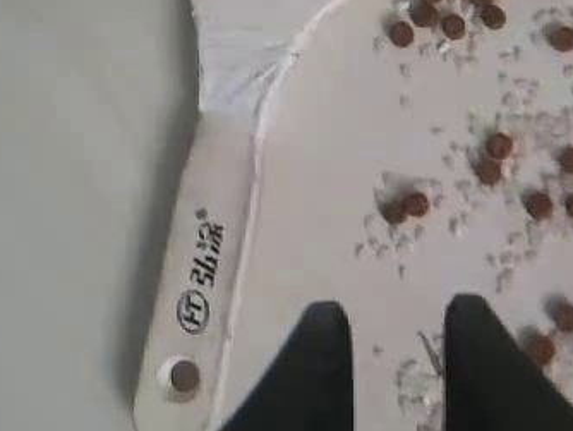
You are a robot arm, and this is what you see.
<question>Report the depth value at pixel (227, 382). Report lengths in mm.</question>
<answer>270 mm.</answer>
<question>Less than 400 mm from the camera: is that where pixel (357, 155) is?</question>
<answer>Yes.</answer>
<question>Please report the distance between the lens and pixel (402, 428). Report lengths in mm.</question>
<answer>260 mm.</answer>
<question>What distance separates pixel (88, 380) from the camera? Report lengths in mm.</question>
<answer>279 mm.</answer>
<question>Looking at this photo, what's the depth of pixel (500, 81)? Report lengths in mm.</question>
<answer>250 mm.</answer>
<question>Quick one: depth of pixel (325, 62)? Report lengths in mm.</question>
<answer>261 mm.</answer>
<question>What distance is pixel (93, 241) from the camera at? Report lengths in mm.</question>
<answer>278 mm.</answer>
